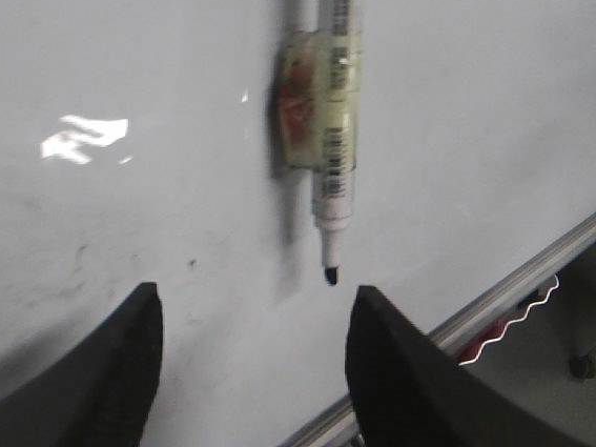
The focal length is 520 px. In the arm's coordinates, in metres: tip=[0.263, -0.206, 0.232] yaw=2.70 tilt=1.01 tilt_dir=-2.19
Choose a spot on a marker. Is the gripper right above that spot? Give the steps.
Marker: pixel (337, 120)
Spot straight below the gripper: (185, 398)
Offset right in the picture ~ 0.025 m
Offset up in the picture ~ 0.068 m
Picture right, in the arm's axes = (cos(yaw), sin(yaw)) = (cos(2.70), sin(2.70)) = (-0.904, 0.427)
Picture up, in the arm's axes = (-sin(yaw), cos(yaw)) = (-0.427, -0.904)
Move = offset right * picture right + offset up * picture up = 0.025 * (-0.904, 0.427) + 0.068 * (-0.427, -0.904) = (-0.052, -0.051) m
Target = tip + move = (0.263, -0.206) + (-0.052, -0.051) = (0.211, -0.257) m
Length of the move = sqrt((-0.052)**2 + (-0.051)**2) = 0.073 m
Lined up (within 0.02 m)? 0.073 >= 0.02, so no
